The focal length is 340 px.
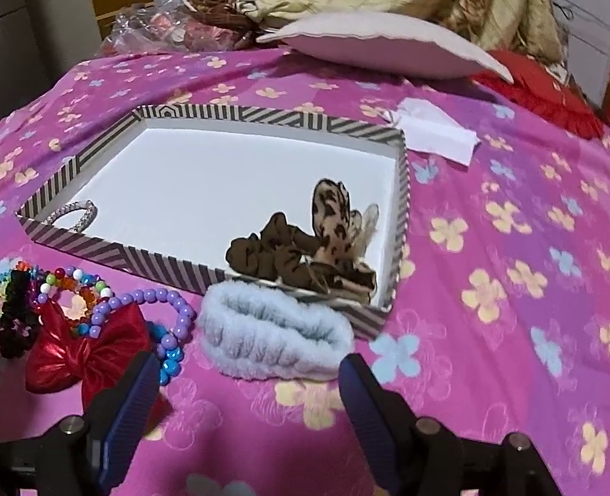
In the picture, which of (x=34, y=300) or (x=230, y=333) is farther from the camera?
(x=34, y=300)

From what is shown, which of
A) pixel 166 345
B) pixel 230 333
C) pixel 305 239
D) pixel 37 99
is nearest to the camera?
pixel 230 333

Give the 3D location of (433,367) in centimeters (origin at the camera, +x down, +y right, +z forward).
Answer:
(7.3, 8.4, 19.4)

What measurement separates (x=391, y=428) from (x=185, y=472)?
0.433ft

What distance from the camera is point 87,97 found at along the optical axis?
53.9 cm

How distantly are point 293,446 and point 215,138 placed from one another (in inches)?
13.20

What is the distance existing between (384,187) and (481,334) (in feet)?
0.544

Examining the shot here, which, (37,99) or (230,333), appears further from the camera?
(37,99)

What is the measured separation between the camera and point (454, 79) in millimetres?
571

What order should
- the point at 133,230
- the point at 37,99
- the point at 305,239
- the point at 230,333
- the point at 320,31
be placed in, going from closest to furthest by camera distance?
the point at 230,333 < the point at 305,239 < the point at 133,230 < the point at 320,31 < the point at 37,99

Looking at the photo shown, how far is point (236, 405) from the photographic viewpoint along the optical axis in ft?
0.572

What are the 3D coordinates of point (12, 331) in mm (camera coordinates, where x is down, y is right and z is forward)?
(61, -216, 175)

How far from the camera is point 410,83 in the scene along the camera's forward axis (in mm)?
510

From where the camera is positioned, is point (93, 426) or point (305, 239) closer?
point (93, 426)

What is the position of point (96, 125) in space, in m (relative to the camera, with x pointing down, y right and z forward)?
(-0.188, -0.295, 0.401)

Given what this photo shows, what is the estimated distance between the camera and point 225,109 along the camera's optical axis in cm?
36.3

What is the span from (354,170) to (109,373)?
0.281 metres

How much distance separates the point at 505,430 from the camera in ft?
0.511

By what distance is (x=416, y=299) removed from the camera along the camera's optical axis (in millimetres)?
228

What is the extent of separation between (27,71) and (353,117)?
1435 millimetres

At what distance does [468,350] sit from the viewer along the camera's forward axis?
0.201 meters

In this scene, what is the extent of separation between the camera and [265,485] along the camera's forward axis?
0.471 ft

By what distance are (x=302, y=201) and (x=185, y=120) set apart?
0.207 metres
